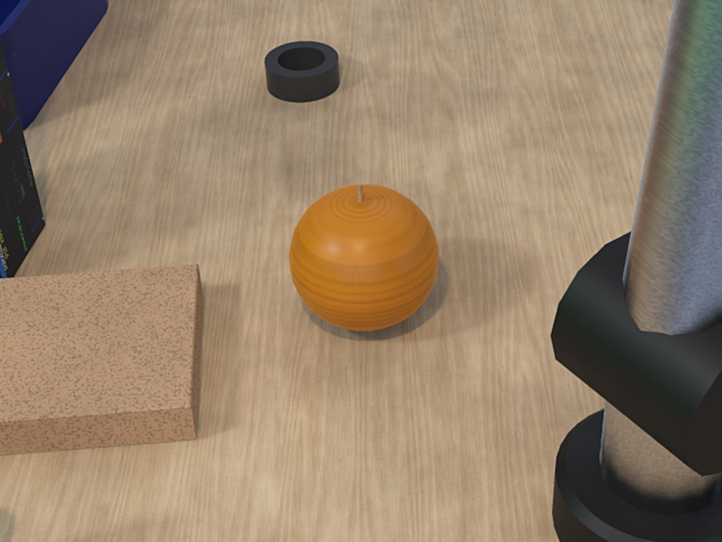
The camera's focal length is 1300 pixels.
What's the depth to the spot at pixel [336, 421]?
About 24.5 in.
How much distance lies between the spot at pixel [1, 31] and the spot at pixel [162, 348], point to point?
About 11.1 in.
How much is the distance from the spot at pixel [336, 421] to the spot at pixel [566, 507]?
About 5.2 in.
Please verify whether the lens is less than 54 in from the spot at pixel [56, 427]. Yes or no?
Yes.
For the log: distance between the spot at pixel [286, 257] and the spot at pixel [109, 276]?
About 4.0 in.
